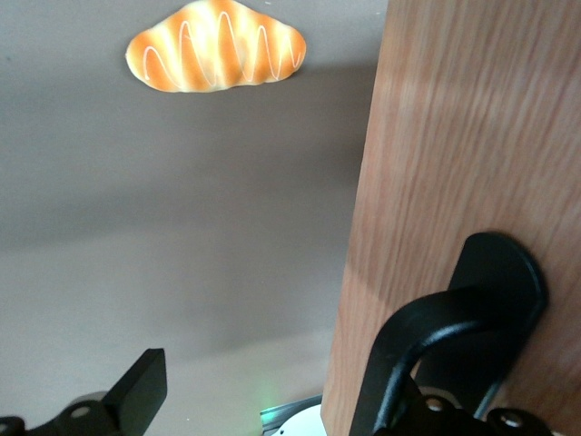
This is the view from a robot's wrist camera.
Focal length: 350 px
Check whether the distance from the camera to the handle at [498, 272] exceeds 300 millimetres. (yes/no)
No

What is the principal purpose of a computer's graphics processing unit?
Rendering images and parallel computation

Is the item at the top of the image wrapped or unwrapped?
The item is unwrapped.

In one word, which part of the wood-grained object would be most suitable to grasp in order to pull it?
Handle

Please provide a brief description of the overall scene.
A golden-brown, bread-like item with white zigzag lines rests on a plain grey surface. On the right is a panel with wood grain and a black handle attached to it. Dark gripper parts appear along the bottom edge, and a white object is partly visible between them.

